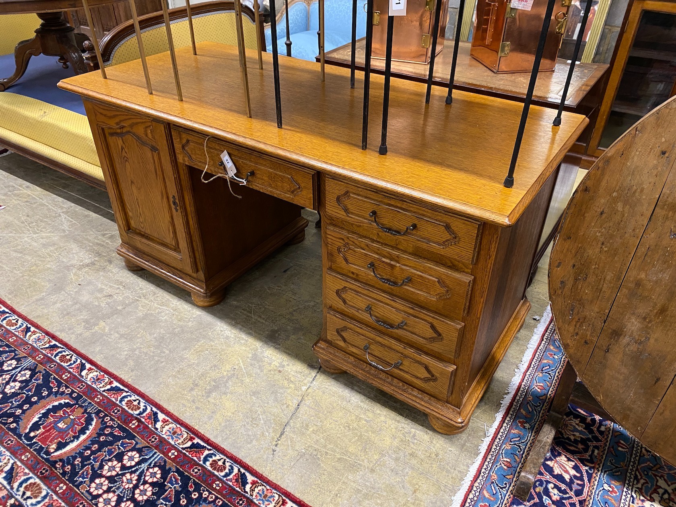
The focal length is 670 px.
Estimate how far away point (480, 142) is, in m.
1.978
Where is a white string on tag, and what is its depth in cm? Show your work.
Position in the image: (215, 175)
Edges: (204, 140), (237, 198)
Size in pixels = sqrt((237 - 204)**2 + (198 - 140)**2) = 67 px
True size ~ 21.9 cm
Depth = focal length * true size / size in pixels = 670 * 21.9 / 67 = 219.0 cm
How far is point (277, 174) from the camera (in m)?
2.020
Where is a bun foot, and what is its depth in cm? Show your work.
Position in the image: (447, 425)
Edges: (428, 420), (465, 428)
Size in pixels = sqrt((465 - 428)**2 + (428 - 420)**2) = 38 px
True size ~ 12.2 cm
Depth = focal length * true size / size in pixels = 670 * 12.2 / 38 = 215.1 cm
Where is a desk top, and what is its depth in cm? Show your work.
Position in the image: (334, 127)
Edges: (63, 82), (553, 167)
Size in pixels = sqrt((553 - 63)**2 + (167 - 82)**2) = 497 px
True size ~ 153.0 cm
Depth = focal length * true size / size in pixels = 670 * 153.0 / 497 = 206.3 cm
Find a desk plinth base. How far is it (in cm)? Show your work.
Position in the image: (420, 399)
Edges: (326, 370), (493, 374)
Size in pixels = sqrt((493 - 326)**2 + (374 - 370)**2) = 167 px
True size ~ 54.5 cm
Depth = focal length * true size / size in pixels = 670 * 54.5 / 167 = 218.7 cm
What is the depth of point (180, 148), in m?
2.243
